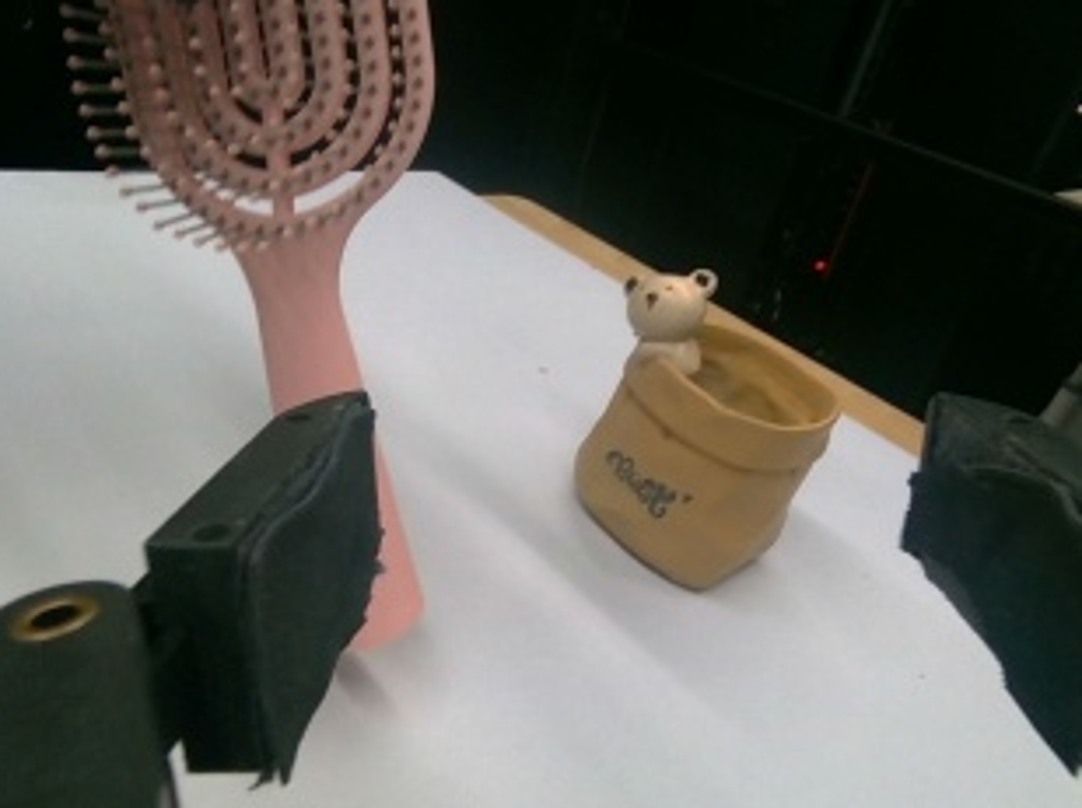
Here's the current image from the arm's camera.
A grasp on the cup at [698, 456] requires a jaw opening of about 7.4 cm.
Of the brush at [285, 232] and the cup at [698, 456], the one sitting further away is the cup.
